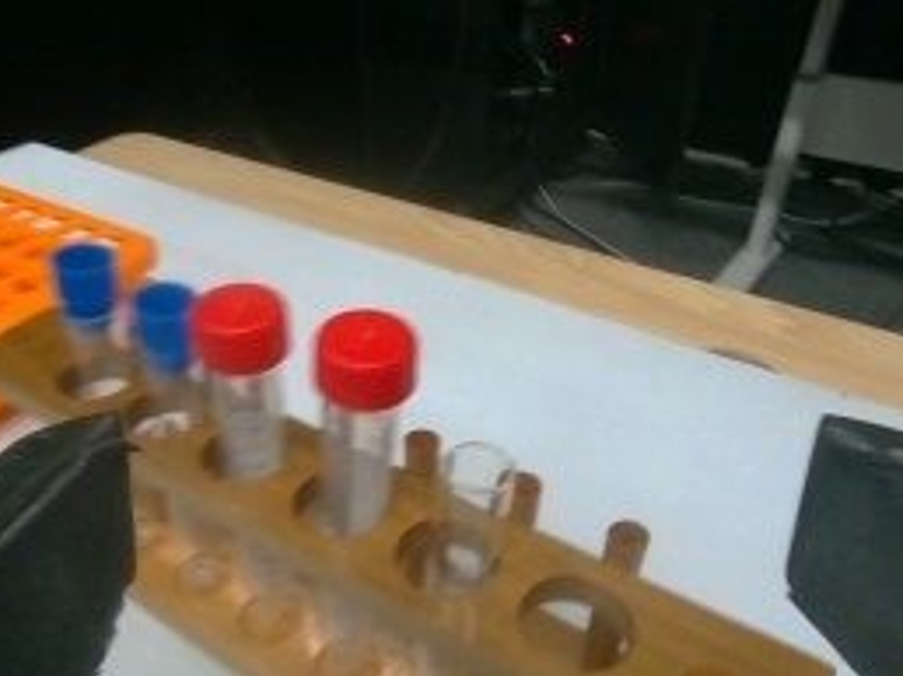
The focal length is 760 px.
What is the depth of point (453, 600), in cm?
15.6
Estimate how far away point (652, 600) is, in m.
0.154
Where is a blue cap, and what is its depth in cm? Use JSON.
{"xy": [166, 295], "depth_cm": 18.3}
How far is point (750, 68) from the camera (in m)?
1.876
